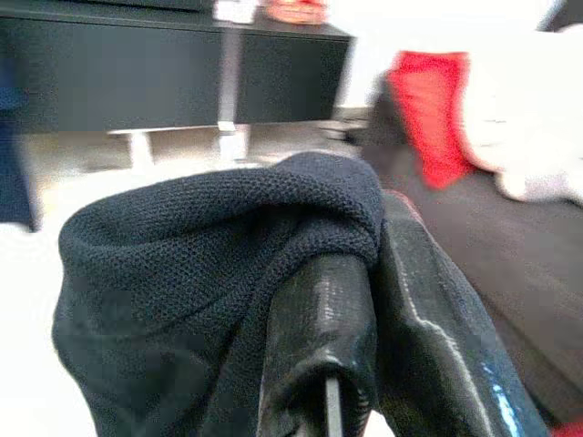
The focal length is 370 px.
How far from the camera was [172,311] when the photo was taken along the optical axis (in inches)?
2.96

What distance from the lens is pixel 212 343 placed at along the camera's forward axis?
78 mm

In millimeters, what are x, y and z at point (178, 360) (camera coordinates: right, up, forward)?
(-26, -33, 83)

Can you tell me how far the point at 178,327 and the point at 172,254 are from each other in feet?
0.054

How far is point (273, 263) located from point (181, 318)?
25mm

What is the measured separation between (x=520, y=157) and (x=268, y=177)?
0.914 m

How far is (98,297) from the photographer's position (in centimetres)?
7.7

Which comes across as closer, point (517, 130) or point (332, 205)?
point (332, 205)

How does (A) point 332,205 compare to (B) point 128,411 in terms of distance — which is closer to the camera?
(A) point 332,205

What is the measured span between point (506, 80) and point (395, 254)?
89.9 centimetres

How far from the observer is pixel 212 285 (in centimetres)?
7.4

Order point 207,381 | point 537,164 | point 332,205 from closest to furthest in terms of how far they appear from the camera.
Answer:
point 332,205 → point 207,381 → point 537,164

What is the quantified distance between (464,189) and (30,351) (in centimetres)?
103.7

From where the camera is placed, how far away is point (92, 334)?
8.8 centimetres

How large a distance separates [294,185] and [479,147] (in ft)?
2.903

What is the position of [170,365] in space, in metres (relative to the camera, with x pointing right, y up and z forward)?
(-0.028, -0.035, 0.085)

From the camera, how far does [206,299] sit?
0.075 meters

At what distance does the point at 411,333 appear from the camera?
5.6cm

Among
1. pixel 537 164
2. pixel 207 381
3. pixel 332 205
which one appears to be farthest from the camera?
pixel 537 164

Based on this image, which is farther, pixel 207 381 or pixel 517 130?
pixel 517 130

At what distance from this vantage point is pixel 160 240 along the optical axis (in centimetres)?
7.3

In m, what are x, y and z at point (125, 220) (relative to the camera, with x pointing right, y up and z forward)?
(-0.034, -0.001, 0.074)

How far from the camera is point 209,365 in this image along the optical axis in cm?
8.3
